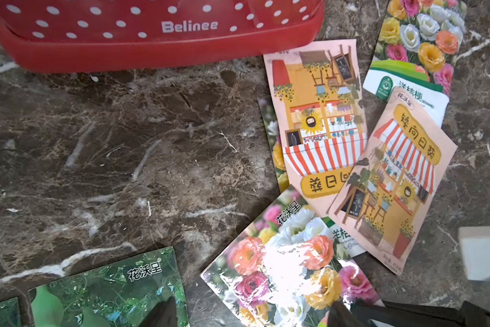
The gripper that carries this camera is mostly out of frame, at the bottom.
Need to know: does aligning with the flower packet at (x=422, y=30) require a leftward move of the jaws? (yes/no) no
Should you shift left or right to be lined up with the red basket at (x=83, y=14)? left
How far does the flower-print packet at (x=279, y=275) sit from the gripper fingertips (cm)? 14.0cm
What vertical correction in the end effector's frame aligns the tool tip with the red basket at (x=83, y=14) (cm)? up by 10.4cm
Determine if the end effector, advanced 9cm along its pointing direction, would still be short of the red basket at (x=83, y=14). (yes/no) yes
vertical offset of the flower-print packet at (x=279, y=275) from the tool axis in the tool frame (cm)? down by 9.2cm
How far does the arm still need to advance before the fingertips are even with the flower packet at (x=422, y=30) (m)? 0.296m
